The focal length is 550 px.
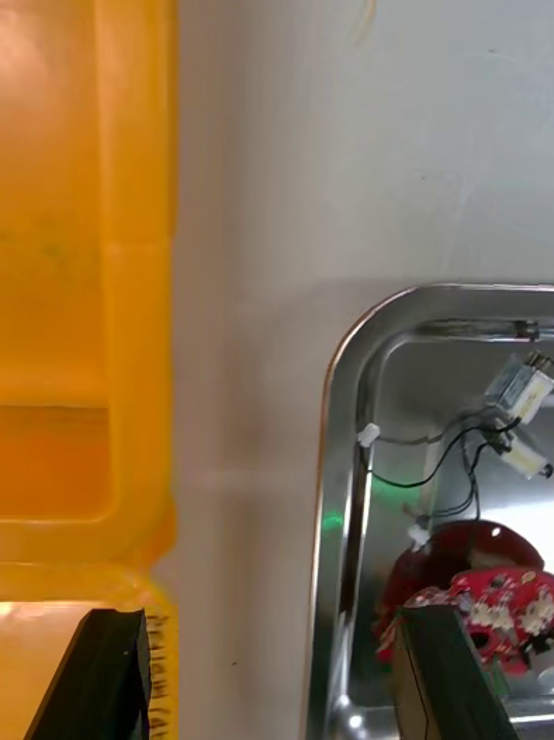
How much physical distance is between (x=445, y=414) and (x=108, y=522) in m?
0.139

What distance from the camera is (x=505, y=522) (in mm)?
251

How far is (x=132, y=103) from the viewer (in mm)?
119

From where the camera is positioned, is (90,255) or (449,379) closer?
(90,255)

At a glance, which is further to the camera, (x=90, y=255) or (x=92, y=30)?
(x=90, y=255)

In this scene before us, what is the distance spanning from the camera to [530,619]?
251mm

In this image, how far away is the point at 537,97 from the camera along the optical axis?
0.618 feet

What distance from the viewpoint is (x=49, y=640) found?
0.830ft

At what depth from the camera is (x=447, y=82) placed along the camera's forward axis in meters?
0.185

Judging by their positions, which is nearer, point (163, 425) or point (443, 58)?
point (163, 425)

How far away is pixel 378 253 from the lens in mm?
203

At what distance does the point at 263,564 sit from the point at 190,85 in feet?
0.640

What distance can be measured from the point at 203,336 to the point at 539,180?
0.445ft

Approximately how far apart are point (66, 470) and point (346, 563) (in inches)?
5.29

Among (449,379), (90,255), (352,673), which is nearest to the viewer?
(90,255)

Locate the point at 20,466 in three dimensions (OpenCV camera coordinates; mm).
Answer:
(-83, 31, 178)

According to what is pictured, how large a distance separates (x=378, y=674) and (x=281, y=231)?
0.730 feet

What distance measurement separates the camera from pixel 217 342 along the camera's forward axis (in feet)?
0.690

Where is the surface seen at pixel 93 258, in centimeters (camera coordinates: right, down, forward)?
(-6.4, -3.9, 19.3)

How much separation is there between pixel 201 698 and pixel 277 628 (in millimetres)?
56

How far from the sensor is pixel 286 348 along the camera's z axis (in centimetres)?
21.4

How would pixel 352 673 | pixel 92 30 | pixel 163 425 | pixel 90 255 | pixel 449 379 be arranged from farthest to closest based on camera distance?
1. pixel 352 673
2. pixel 449 379
3. pixel 90 255
4. pixel 92 30
5. pixel 163 425

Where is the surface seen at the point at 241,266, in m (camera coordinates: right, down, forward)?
(-0.013, -0.038, 0.201)
